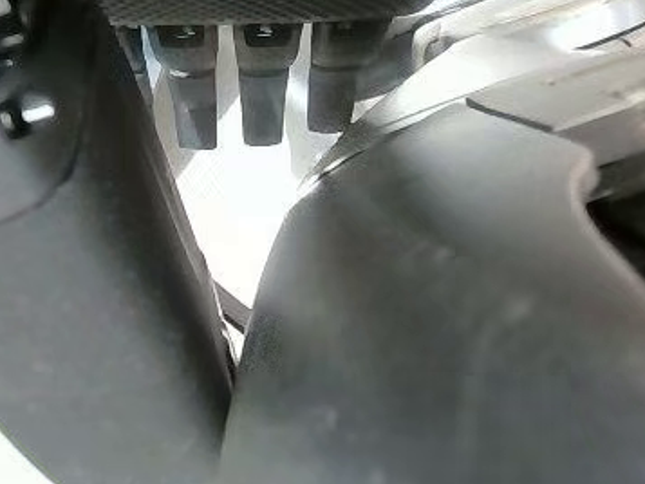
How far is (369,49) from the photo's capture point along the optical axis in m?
0.132

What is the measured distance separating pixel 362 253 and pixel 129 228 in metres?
0.033

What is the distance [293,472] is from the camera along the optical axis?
0.061m

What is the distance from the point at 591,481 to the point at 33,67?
0.059 metres

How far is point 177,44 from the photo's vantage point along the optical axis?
0.125 metres

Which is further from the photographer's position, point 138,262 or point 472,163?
point 472,163

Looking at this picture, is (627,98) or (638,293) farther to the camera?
(627,98)

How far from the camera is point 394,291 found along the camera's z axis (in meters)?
0.068

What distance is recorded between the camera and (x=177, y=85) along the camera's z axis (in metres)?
0.140

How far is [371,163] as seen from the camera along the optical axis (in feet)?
0.352

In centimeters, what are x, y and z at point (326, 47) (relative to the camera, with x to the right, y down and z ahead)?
(0.0, -4.7, 13.5)

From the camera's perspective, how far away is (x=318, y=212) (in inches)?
3.79

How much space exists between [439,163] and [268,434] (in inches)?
2.02

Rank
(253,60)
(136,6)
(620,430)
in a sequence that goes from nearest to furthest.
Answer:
(620,430) → (136,6) → (253,60)

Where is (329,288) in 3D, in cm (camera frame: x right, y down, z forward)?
(0.1, 0.6, 7.6)

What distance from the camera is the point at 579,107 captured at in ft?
0.302

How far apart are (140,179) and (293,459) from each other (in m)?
0.036

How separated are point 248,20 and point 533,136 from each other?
0.151ft

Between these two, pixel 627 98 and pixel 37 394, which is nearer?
pixel 37 394

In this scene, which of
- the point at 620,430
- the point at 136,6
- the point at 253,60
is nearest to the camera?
the point at 620,430

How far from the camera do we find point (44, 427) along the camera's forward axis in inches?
2.53

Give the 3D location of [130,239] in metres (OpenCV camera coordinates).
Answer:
(-0.021, 0.000, 0.058)

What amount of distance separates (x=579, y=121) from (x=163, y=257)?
6.4cm
